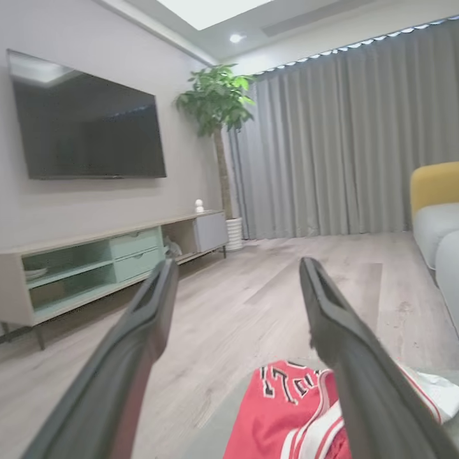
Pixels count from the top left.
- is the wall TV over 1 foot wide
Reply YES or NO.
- YES
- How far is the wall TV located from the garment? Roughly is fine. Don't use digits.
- Seven feet
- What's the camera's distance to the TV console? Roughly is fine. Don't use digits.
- Six feet
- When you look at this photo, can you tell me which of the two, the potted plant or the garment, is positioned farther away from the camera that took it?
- The potted plant
